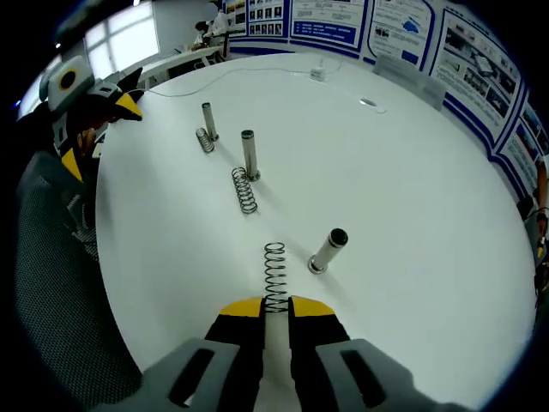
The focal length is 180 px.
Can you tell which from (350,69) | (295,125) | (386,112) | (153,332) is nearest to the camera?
(153,332)

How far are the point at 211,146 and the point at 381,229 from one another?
0.758 feet

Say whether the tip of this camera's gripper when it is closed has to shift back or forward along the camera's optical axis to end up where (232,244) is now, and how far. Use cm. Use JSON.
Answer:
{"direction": "forward", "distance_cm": 3.1}

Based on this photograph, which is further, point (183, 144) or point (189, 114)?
point (189, 114)

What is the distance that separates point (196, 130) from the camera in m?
0.255

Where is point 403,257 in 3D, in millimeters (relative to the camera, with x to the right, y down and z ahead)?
(130, 47, 151)

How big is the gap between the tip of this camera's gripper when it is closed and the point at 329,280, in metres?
0.043

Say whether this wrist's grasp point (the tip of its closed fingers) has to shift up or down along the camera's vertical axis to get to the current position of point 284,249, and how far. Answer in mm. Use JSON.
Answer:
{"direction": "up", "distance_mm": 29}

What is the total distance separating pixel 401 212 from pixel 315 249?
0.122 m

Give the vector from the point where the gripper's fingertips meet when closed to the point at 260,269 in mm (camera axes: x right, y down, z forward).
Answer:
(-19, -14, 21)

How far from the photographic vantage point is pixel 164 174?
201 millimetres

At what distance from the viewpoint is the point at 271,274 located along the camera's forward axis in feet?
0.470

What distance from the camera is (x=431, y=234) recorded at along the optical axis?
0.540 feet

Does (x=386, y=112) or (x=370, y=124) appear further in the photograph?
(x=386, y=112)

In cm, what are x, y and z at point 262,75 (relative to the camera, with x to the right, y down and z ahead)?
(-4.6, -39.9, 42.2)

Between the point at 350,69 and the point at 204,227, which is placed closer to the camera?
the point at 204,227

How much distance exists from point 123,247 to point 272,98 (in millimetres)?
362

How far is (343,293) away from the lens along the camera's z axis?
13.5 cm

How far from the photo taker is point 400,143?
262 millimetres

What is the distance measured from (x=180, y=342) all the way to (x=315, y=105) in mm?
410

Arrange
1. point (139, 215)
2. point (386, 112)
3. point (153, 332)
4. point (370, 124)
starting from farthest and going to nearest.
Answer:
1. point (386, 112)
2. point (370, 124)
3. point (139, 215)
4. point (153, 332)

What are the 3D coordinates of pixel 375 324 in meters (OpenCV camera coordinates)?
(0.085, 0.098, 0.118)

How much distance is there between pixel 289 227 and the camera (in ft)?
0.548

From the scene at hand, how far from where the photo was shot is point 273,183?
195 millimetres

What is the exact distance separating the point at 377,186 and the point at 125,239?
1.010ft

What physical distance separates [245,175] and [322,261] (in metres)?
0.124

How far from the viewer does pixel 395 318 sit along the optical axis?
0.119 metres
